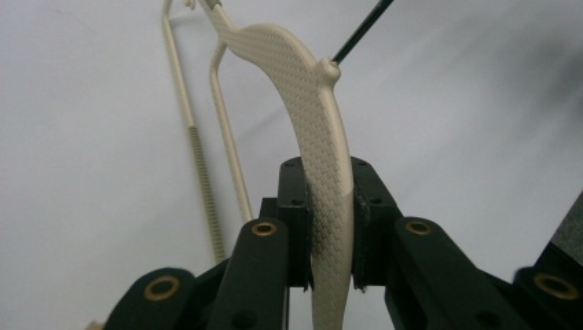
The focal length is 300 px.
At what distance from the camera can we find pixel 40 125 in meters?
0.207

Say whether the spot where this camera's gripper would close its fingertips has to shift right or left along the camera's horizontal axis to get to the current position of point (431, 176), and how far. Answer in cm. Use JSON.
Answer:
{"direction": "right", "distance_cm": 8.5}

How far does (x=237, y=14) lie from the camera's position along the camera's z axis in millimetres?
274

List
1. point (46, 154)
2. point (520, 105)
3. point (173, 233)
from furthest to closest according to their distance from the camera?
point (520, 105) > point (46, 154) > point (173, 233)

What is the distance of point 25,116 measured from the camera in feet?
0.690

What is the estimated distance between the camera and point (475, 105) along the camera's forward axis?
23.5cm

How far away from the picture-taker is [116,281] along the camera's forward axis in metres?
0.162

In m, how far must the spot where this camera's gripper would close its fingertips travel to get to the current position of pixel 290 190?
0.032

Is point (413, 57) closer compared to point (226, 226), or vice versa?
point (226, 226)

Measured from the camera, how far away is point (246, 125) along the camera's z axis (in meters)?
0.215

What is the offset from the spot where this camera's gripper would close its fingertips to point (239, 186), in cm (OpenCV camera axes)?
(-4.3, 0.6, 7.8)

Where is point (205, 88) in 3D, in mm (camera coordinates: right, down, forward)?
(-67, -59, 230)

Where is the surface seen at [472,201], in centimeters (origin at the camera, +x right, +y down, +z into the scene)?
(11.9, 2.4, 19.6)

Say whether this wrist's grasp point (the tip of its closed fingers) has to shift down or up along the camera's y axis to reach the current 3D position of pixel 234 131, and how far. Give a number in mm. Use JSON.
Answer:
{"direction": "up", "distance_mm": 32}

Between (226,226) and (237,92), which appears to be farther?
(237,92)

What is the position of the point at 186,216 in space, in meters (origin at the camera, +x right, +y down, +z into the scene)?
(-0.064, 0.031, 0.181)

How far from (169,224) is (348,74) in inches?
6.90

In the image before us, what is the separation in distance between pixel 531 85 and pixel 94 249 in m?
0.343

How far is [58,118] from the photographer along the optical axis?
0.210 metres

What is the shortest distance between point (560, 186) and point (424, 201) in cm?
9.9

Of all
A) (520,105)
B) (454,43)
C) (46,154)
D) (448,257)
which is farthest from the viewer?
(454,43)

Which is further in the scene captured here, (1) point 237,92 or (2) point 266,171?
(1) point 237,92

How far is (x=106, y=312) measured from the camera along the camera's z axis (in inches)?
6.11

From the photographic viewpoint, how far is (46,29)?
0.828 ft

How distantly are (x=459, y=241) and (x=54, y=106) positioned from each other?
29.2cm

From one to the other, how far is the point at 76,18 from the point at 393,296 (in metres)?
0.329

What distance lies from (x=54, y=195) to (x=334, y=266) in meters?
0.189
